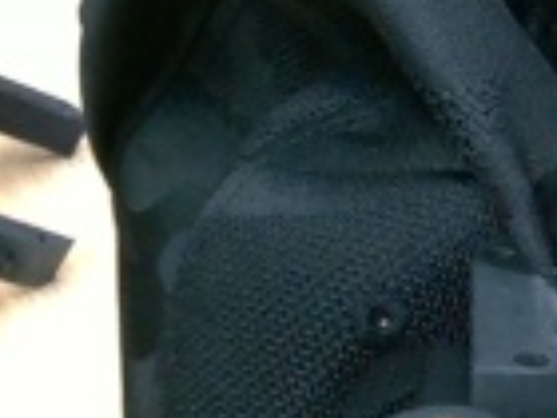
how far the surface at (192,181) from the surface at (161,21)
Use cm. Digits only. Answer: 2.6
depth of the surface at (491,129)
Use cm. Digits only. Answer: 10.3
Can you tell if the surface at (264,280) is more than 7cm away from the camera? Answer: yes
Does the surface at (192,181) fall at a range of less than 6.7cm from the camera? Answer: no
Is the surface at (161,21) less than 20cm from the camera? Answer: yes
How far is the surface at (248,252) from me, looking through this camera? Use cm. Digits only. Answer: 11.5
